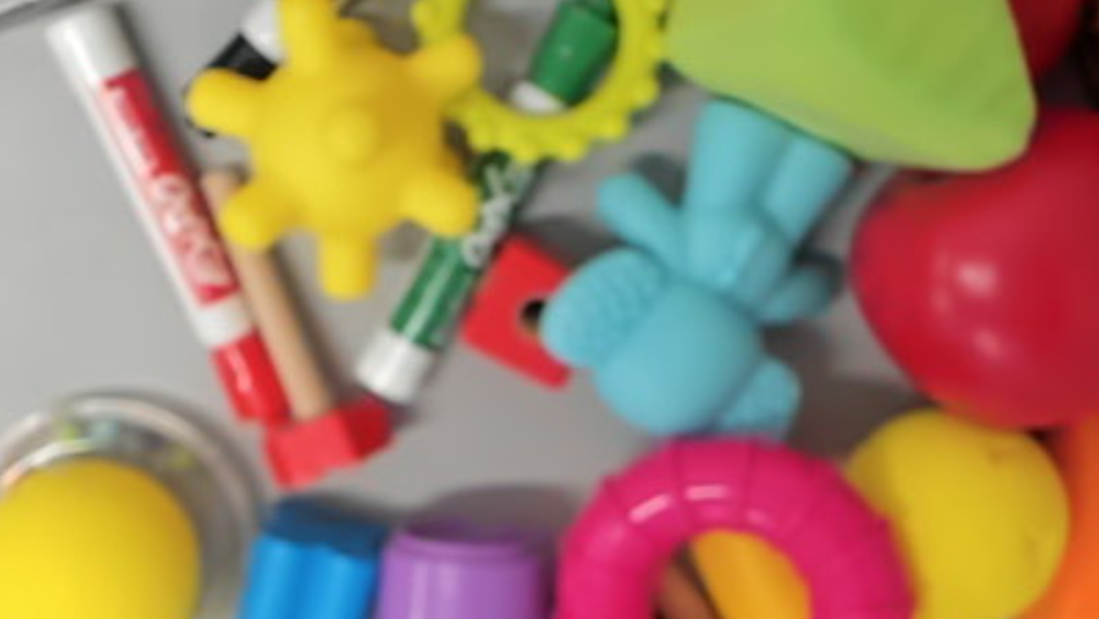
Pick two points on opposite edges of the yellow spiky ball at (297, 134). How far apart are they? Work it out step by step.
True size ~ 7.7 cm
Edges: (186, 98), (472, 191)
Size in pixels = sqrt((472 - 186)**2 + (191 - 98)**2) = 301 px
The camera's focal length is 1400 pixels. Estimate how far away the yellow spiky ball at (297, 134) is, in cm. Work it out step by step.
Distance from the camera = focal length * true size / size in pixels = 1400 * 7.7 / 301 = 35.8 cm
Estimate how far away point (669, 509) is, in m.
0.367
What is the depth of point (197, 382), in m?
0.415
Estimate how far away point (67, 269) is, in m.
0.406
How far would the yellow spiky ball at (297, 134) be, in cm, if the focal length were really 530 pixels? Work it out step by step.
Distance from the camera = focal length * true size / size in pixels = 530 * 7.7 / 301 = 13.6 cm
